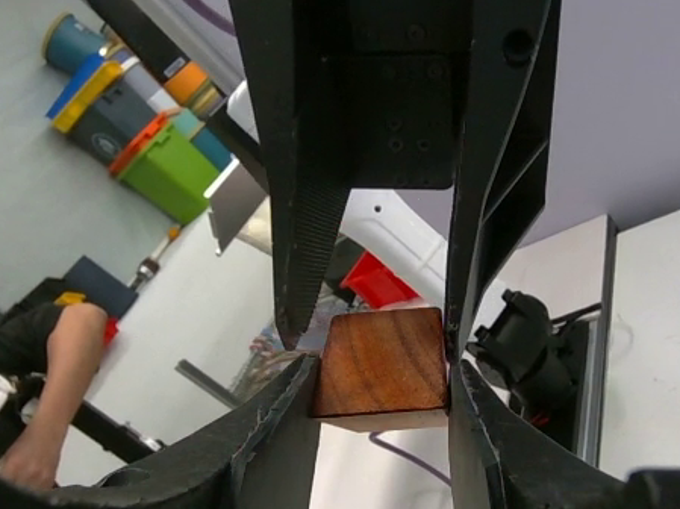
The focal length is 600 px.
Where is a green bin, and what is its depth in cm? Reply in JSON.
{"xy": [170, 171], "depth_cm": 266.1}
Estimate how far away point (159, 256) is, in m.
2.713
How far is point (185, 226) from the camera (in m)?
2.802
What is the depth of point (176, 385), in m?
2.518
